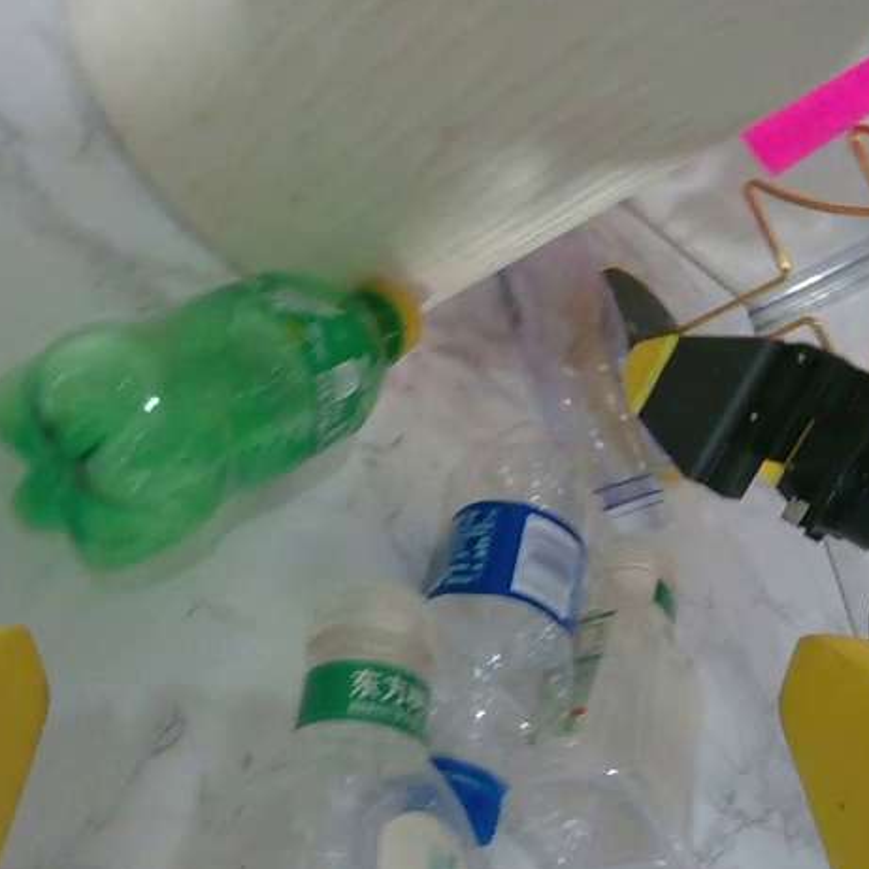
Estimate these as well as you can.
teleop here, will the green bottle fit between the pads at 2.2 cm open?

no

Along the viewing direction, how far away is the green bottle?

17.6 cm

